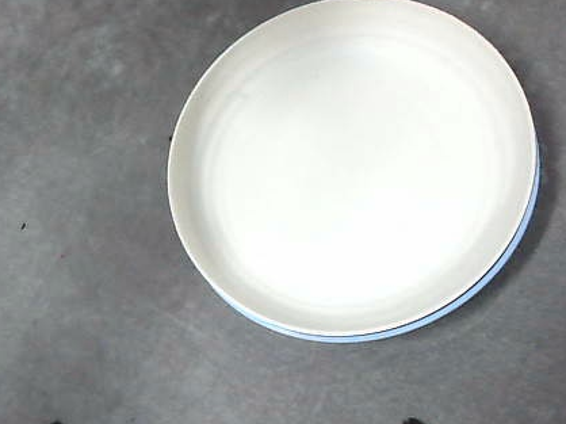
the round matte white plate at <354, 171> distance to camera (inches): 14.4
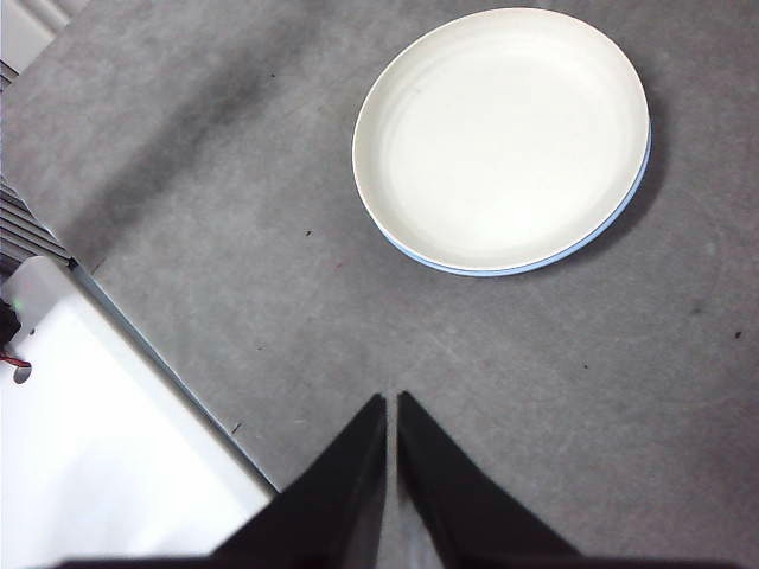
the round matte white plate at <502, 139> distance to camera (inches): 15.4
